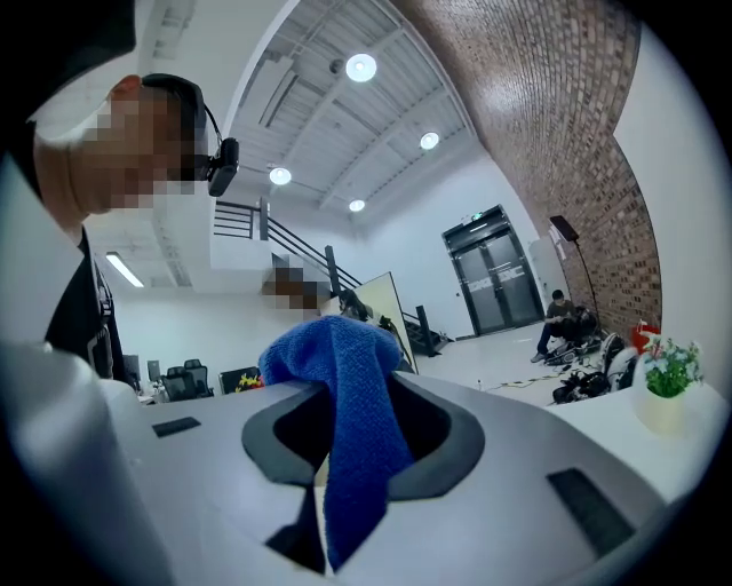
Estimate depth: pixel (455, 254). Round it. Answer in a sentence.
Pixel (455, 254) appears at a camera distance of 472 cm.
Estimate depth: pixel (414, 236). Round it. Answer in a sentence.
Pixel (414, 236) appears at a camera distance of 546 cm.
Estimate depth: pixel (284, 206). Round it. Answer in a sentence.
Pixel (284, 206) appears at a camera distance of 501 cm.
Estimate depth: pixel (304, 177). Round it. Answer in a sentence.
Pixel (304, 177) appears at a camera distance of 481 cm.
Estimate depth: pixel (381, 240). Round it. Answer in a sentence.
Pixel (381, 240) appears at a camera distance of 632 cm.
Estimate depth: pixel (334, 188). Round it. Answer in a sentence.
Pixel (334, 188) appears at a camera distance of 537 cm.
